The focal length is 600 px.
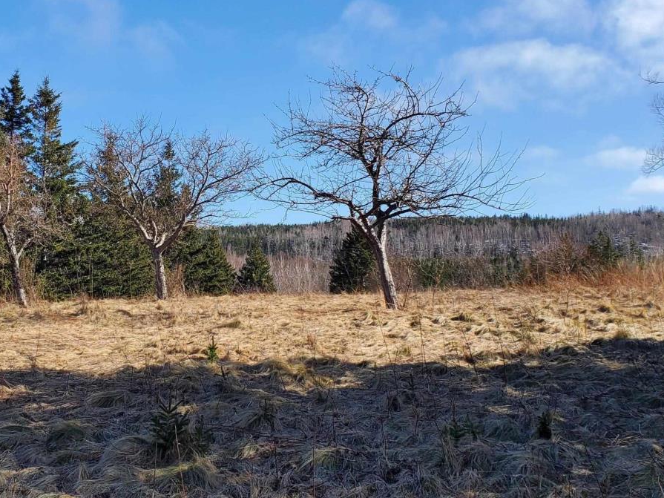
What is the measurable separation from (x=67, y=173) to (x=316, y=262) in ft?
129

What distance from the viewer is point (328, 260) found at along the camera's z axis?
69.4 m

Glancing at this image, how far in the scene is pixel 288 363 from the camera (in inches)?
296

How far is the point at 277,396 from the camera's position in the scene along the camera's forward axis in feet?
20.8

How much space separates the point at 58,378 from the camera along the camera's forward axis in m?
7.04

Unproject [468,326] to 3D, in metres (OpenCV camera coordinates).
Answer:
(2.11, 1.19, 10.36)

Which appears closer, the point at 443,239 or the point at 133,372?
the point at 133,372

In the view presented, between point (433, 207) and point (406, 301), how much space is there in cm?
258

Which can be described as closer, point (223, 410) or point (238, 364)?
point (223, 410)

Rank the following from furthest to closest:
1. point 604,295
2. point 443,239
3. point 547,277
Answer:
point 443,239 → point 547,277 → point 604,295

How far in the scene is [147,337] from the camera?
32.1 ft

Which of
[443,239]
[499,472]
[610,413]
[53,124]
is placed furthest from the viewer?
[443,239]

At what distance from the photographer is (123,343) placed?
9.23m

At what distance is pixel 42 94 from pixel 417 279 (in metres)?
20.5

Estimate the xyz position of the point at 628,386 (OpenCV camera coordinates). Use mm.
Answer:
(2852, 1312, 6695)

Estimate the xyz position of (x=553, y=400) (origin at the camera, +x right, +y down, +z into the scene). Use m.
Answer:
(2.00, 1.37, 6.20)

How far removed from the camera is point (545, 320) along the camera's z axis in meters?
10.4

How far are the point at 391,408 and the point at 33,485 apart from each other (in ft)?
10.7

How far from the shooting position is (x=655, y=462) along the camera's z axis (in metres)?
4.66

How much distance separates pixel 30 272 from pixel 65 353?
11778 mm

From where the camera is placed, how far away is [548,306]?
1237 cm

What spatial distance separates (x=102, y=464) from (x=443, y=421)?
9.49ft

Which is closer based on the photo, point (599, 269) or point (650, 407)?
point (650, 407)
